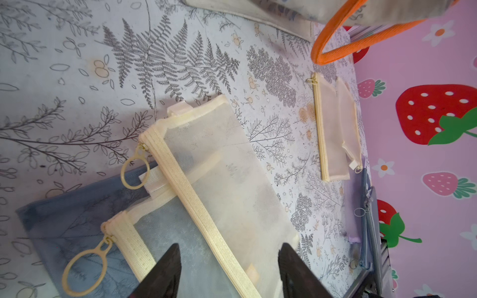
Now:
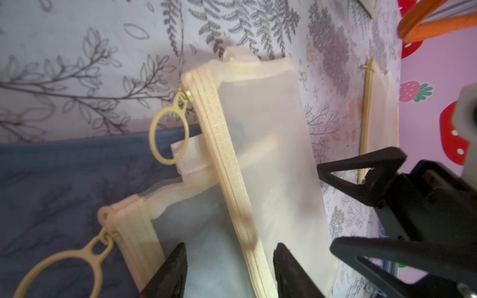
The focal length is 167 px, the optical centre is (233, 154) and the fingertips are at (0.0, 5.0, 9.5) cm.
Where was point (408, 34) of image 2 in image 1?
[317, 60]
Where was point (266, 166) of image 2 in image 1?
[215, 175]
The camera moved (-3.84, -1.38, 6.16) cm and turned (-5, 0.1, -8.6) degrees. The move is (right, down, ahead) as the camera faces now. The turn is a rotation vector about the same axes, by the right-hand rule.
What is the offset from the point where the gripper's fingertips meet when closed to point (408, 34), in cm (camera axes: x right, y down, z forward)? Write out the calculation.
Match in image 1: (317, 60)
Lens distortion: small
Corrected for the turn = (317, 60) rotated by (5, -0.1, 8.6) degrees = (336, 55)
Shift in x = 336 − 408 = -72 px
Pixels from centre = 336 − 233 = 103 px
Depth = (focal length × move right − pixels from centre × move ahead) / shift = (167 × (-3.84) − 103 × 6.16) / (-72) = (-641.28 − 634.48) / (-72) = -1275.76 / (-72) = 17.7 cm
Right of the camera ≈ 18.6 cm
Down from the camera ≈ -12.0 cm
From the fingertips = (right, down, depth) − fingertips = (18.6, -12.0, 17.7) − (0.0, 5.0, 9.5) = (18.6, -17.0, 8.2) cm
Between the fingers? no
